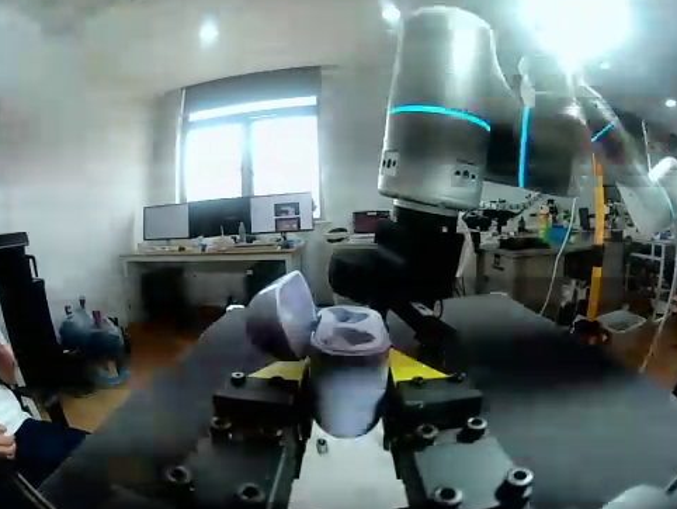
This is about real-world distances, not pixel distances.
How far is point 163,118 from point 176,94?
0.316 m

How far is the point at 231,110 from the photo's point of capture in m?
2.774

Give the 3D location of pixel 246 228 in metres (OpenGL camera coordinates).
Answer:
(-0.826, 0.227, -2.561)

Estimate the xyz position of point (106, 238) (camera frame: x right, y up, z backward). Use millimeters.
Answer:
(-2110, 112, -2071)

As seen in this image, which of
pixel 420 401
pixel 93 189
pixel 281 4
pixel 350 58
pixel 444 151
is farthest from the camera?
pixel 350 58

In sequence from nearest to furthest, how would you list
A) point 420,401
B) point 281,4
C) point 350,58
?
point 420,401 → point 281,4 → point 350,58

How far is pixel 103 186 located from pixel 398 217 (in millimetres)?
2856

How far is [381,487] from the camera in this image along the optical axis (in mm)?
179

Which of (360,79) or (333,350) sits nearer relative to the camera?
(333,350)

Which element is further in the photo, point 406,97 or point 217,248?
point 217,248

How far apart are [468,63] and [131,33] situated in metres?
2.843

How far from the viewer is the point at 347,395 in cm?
8.8

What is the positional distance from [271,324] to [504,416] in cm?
28.9

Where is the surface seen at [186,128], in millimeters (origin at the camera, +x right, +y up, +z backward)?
(-1771, 1421, -2860)

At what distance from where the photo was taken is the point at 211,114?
2.798 metres

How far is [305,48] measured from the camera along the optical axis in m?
2.267

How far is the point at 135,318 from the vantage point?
2.404 meters

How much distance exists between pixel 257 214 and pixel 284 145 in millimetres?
828

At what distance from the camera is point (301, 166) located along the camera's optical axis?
2861 millimetres

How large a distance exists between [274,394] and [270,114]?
3172 millimetres

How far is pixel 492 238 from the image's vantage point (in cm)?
169.0

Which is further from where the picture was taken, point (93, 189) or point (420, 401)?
point (93, 189)

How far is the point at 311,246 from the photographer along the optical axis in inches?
105.54
